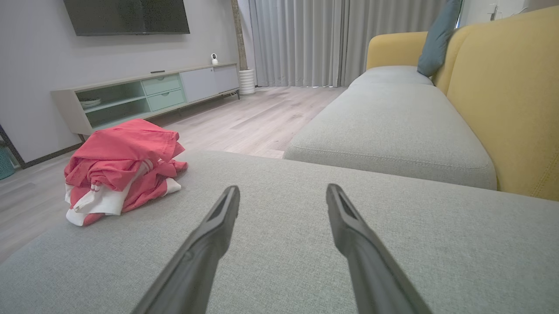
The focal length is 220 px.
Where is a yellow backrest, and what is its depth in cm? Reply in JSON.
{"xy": [503, 86], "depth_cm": 56.9}
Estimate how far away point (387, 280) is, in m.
0.061
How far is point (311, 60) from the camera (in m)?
3.591
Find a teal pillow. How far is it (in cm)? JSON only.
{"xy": [433, 53], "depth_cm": 141.9}
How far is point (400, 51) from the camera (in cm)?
228.6
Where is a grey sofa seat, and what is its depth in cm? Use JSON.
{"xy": [470, 237], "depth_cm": 25.3}
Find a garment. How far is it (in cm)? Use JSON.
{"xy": [121, 169], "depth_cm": 35.1}
